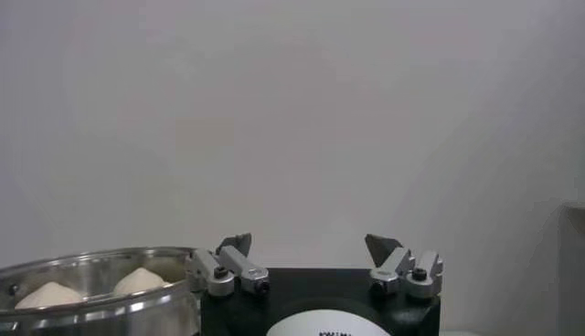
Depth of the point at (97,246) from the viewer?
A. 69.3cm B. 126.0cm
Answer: A
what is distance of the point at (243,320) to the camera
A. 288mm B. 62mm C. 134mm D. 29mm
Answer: C
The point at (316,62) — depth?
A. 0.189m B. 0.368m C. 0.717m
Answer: C
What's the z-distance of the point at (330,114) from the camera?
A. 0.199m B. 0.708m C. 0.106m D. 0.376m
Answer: B
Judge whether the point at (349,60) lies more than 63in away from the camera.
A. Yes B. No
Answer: B
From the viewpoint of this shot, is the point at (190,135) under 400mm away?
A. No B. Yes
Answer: A
